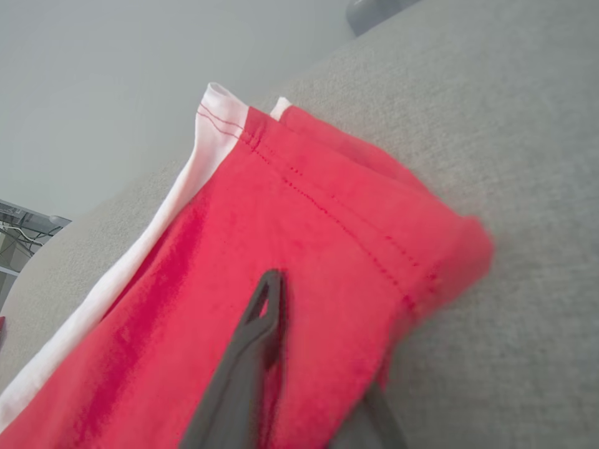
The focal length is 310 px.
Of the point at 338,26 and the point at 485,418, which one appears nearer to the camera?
the point at 485,418

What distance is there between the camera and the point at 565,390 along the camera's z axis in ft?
0.230

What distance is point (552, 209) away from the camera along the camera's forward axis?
0.087 metres

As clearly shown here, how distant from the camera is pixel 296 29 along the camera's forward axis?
401mm

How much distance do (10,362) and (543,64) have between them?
0.437m

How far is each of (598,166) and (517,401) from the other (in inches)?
2.62

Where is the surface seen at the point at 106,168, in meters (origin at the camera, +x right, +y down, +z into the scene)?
(-0.435, -0.126, 0.674)

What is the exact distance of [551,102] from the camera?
100mm

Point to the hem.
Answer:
(339, 218)

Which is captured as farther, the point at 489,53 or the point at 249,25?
the point at 249,25

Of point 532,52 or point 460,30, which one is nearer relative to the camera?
point 532,52

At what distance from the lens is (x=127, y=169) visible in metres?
0.676

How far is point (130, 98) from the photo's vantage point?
496 millimetres

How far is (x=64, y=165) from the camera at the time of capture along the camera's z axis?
0.661m

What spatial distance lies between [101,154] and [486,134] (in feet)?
2.343

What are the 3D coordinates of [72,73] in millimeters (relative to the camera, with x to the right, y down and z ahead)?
(-351, -233, 452)

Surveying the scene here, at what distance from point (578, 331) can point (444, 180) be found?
56mm

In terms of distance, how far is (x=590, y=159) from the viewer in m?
0.086
